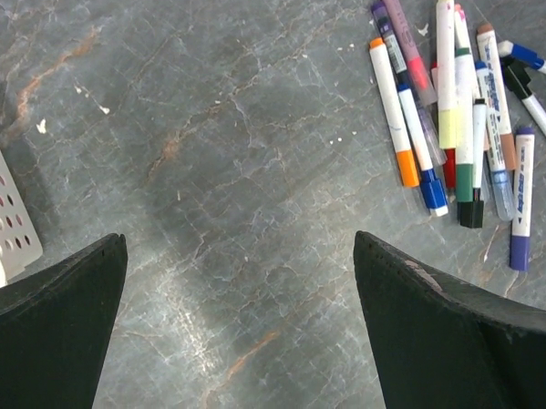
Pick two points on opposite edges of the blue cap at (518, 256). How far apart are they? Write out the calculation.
Physical size ~ 2.9 cm
Edge pixels: (518, 270), (520, 236)
Size in pixels = sqrt((520 - 518)**2 + (270 - 236)**2) = 34 px
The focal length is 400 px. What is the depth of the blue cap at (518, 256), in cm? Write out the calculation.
Depth = focal length * physical size / size in pixels = 400 * 2.9 / 34 = 34.1 cm
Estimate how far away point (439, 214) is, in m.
0.320
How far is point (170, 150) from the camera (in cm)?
30.3
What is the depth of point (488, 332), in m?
0.067
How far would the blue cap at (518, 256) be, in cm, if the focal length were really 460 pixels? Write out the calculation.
Depth = focal length * physical size / size in pixels = 460 * 2.9 / 34 = 39.2 cm
